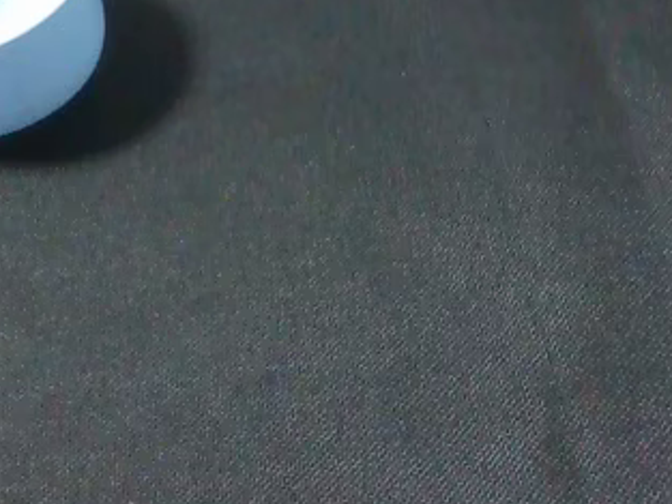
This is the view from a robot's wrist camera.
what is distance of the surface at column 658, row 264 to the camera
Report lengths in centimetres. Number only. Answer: 46.1
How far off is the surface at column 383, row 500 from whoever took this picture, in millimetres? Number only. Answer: 414
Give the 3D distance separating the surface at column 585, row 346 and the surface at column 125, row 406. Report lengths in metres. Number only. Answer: 0.156
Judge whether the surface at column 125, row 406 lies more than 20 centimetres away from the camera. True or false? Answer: True.
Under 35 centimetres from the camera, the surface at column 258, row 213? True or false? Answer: False.
